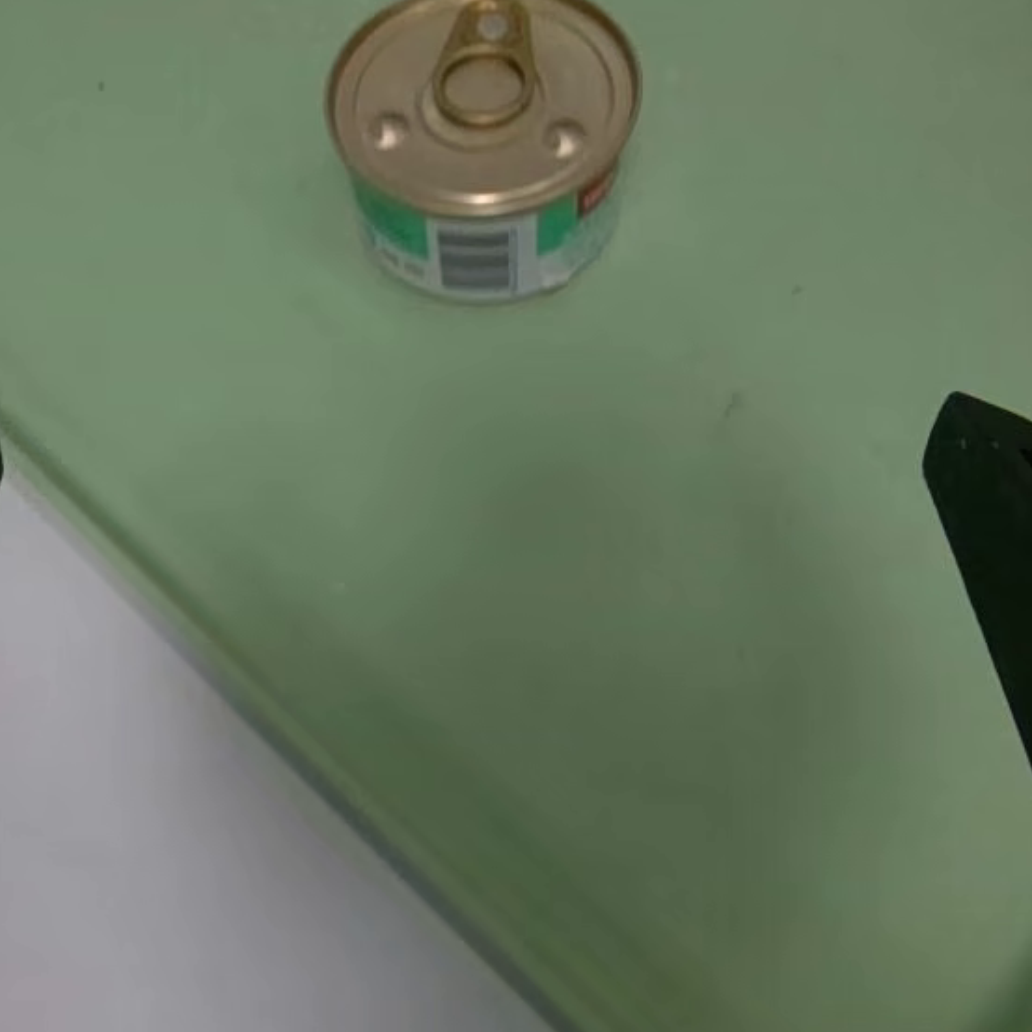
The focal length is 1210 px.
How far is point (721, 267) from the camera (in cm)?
26.8
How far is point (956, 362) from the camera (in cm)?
24.9
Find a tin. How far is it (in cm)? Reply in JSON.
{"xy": [485, 138], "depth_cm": 25.0}
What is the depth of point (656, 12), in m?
0.304
